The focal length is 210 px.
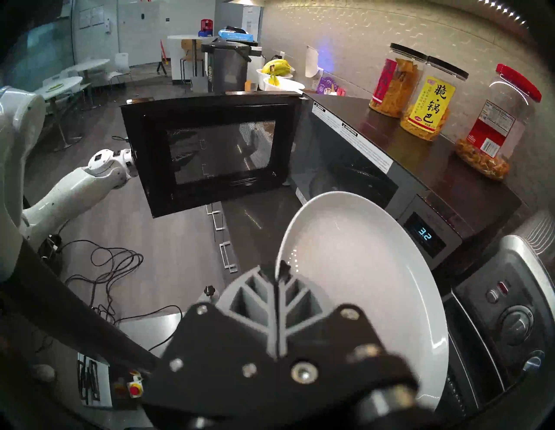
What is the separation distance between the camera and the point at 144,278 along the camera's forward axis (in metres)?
1.255

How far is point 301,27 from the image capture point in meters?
1.082

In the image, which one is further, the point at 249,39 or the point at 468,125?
the point at 249,39

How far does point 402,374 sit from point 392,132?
49.4cm

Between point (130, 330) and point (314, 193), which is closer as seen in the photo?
point (314, 193)

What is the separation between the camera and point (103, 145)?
2.276 m

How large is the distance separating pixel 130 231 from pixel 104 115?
2645 mm

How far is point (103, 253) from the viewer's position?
132.4 cm

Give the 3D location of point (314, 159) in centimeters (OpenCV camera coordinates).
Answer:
(13.3, -16.9, 69.9)

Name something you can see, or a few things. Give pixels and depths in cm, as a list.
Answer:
- white plate (360, 270): 18.8 cm

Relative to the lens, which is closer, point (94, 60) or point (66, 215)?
point (66, 215)

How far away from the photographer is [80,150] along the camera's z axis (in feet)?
7.057

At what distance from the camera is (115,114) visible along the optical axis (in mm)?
2904

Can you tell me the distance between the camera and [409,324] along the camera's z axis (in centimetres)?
17.6

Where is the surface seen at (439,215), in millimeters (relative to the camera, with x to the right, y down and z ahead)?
(208, 6, 243)

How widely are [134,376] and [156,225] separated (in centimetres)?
104.7

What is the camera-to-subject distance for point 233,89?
129.4cm

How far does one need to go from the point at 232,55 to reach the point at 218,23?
132.78 inches
